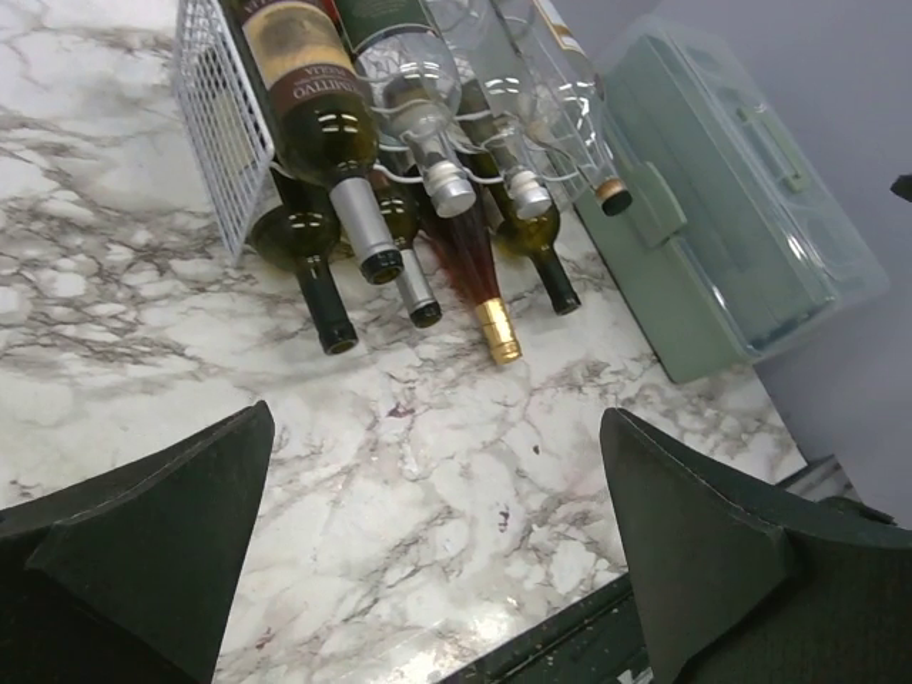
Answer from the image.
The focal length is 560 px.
Suppose the image were accidentally flipped horizontally. Would the gold cap at (492, 314) then show up to the left or right of the black-necked bottle at (321, 124)? left
If a cursor that belongs on the gold cap at (492, 314) sat on the black-necked bottle at (321, 124) instead, which way would it be off, left or right? left
